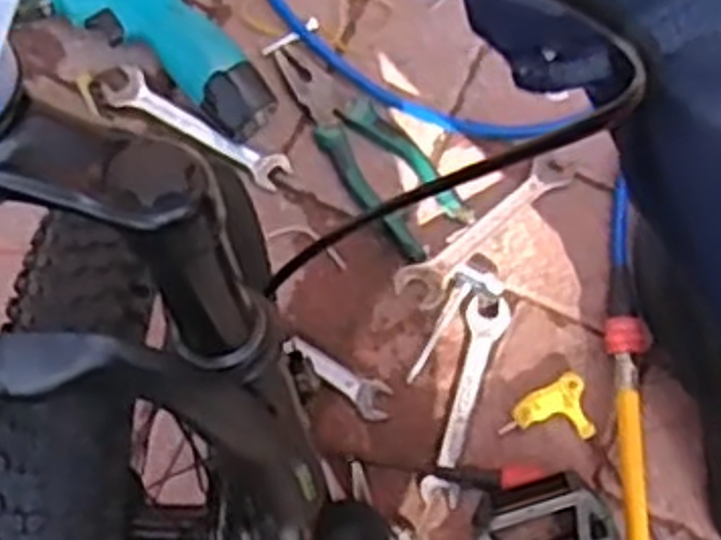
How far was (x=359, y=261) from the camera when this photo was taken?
831 millimetres

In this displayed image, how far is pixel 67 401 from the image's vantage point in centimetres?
41.1

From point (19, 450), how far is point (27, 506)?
2.1cm

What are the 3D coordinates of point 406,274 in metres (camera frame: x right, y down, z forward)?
(0.032, 0.003, 0.815)

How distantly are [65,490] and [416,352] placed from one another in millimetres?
447

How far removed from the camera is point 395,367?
82.2cm

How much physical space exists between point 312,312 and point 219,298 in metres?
0.430

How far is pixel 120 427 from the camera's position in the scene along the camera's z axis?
0.420 meters

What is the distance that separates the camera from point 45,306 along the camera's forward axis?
43.8 cm

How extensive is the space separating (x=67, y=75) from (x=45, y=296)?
1.478 feet

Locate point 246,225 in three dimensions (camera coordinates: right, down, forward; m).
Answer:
(-0.069, -0.027, 0.684)

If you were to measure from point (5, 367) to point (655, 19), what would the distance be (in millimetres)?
249

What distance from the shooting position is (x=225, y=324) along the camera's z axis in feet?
1.338

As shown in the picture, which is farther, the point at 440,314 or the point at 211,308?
the point at 440,314

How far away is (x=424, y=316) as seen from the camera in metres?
0.830

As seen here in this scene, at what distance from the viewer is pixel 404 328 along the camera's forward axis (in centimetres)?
82.8

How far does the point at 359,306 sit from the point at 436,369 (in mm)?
71

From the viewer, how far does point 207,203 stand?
35.5 centimetres

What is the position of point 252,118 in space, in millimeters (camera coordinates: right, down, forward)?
(-80, -111, 833)

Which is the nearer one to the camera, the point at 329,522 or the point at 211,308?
the point at 211,308

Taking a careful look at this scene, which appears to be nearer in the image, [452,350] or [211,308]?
[211,308]
